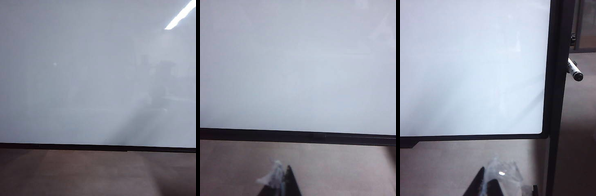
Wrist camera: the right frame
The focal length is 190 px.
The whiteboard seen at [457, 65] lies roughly 30.7 cm from the fingertips.
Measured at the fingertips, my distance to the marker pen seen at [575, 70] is 30.8 cm.
